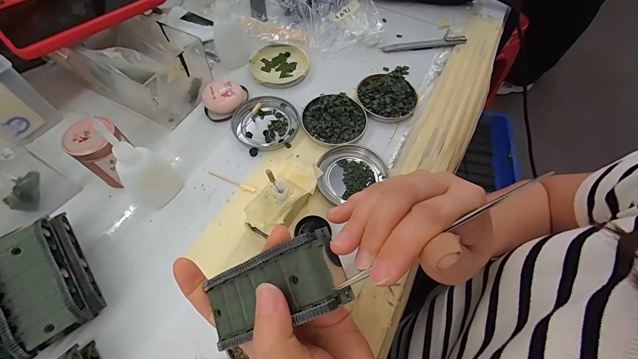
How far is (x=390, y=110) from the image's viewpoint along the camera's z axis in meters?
0.355

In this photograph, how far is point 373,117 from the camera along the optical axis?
36.0 cm

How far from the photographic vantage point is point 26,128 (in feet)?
1.056

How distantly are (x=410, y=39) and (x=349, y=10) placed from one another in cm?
10.4

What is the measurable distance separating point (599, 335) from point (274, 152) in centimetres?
29.9

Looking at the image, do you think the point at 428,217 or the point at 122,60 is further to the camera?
the point at 122,60

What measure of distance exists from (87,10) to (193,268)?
0.415 metres

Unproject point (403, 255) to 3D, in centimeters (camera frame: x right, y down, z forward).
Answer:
(4.2, 3.8, 14.2)

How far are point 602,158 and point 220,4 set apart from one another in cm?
211.1

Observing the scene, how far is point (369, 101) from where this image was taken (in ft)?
1.208

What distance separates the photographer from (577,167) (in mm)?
1655

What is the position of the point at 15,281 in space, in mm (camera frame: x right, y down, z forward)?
(-223, 75, 211)

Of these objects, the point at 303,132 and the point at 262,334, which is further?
the point at 303,132

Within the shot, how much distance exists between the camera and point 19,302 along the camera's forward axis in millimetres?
207

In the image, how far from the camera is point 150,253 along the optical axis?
0.908 ft

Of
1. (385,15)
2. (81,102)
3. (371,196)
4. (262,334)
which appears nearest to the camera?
(262,334)

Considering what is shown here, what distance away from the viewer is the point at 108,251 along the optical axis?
0.275 m

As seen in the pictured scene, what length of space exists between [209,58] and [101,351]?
13.99 inches

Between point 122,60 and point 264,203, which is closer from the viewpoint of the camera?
point 264,203

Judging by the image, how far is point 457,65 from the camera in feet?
1.334

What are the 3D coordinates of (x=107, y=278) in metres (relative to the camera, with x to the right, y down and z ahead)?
(-0.193, 0.091, 0.262)

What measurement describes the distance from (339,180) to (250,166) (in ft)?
0.334

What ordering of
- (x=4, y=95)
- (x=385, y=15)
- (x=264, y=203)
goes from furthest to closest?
1. (x=385, y=15)
2. (x=4, y=95)
3. (x=264, y=203)
